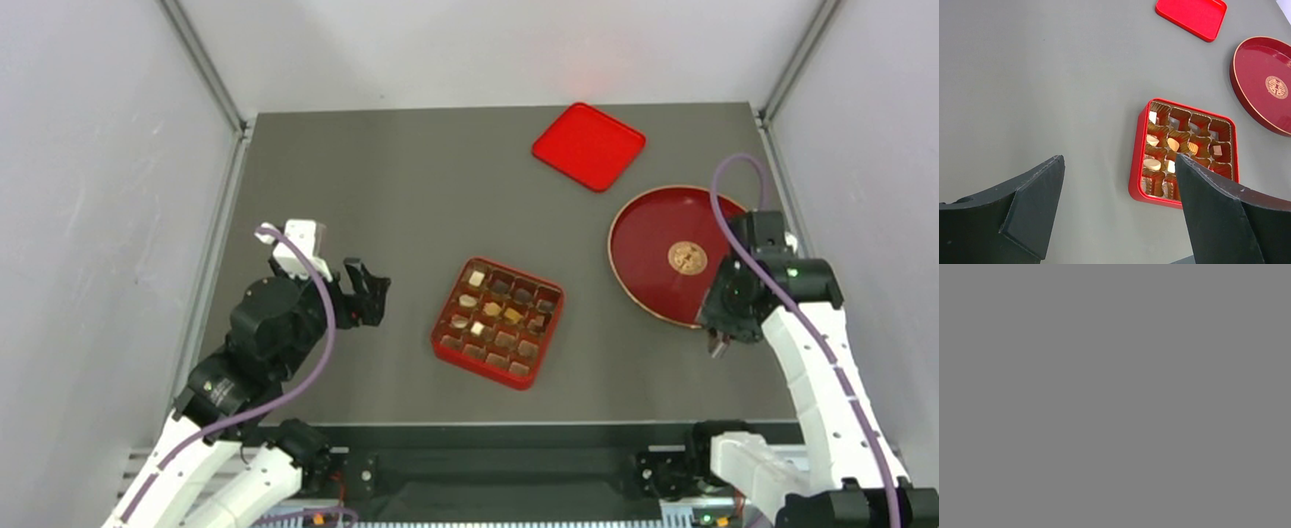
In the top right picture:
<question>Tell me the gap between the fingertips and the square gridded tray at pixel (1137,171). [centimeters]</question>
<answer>21.2 cm.</answer>
